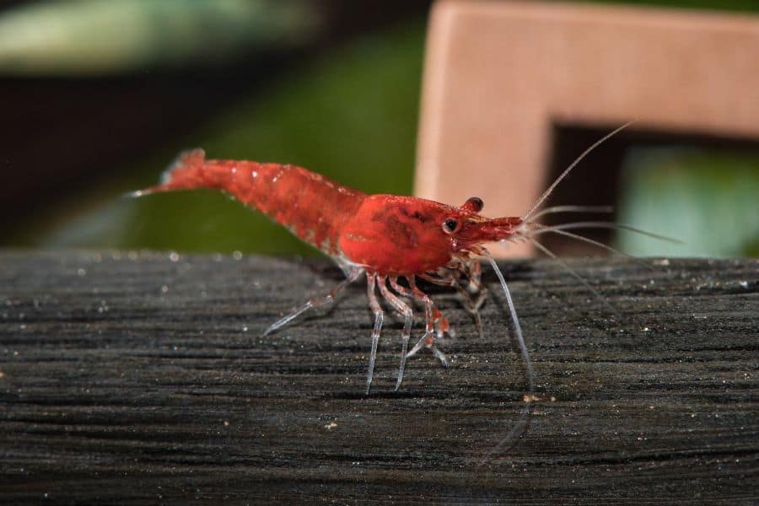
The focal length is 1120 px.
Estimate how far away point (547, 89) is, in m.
0.08
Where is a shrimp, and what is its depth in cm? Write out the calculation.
Location: (382, 241)
Edges: (163, 177), (591, 288)
Size in the image = sqrt((591 - 163)^2 + (288 - 177)^2) = 442 px
Real size: about 2.7 cm
Depth = focal length * real size / size in the image = 1120 * 2.7 / 442 = 6.8 cm
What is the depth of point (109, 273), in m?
0.06
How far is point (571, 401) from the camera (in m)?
0.05
